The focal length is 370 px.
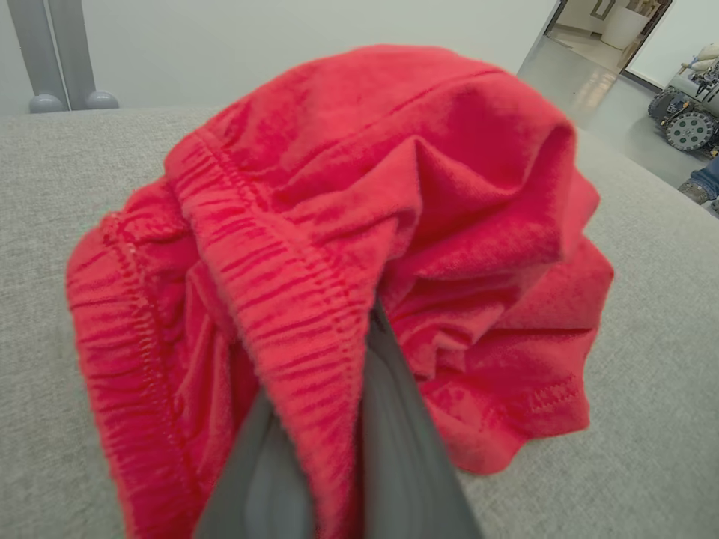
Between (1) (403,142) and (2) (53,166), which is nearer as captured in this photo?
(1) (403,142)

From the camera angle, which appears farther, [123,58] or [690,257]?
[123,58]

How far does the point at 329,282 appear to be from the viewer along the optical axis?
0.233ft

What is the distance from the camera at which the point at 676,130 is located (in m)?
2.54

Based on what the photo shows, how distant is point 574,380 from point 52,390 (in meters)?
0.18

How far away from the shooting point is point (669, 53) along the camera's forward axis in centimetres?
309.1

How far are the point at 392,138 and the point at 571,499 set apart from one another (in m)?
0.15

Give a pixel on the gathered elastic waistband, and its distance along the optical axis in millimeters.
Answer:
(267, 300), 67 millimeters

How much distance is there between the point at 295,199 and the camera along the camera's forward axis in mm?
84

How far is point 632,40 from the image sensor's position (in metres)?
3.33

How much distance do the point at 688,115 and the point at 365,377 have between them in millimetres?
3403

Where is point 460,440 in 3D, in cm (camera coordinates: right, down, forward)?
(3.4, 5.9, 13.0)

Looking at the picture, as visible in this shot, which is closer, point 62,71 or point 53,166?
point 53,166

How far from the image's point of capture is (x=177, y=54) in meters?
0.48

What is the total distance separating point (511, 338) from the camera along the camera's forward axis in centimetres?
14.0

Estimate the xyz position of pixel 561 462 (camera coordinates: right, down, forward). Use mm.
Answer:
(82, 78, 156)

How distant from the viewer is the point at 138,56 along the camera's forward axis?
0.45 meters

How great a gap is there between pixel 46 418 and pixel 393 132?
0.433 feet
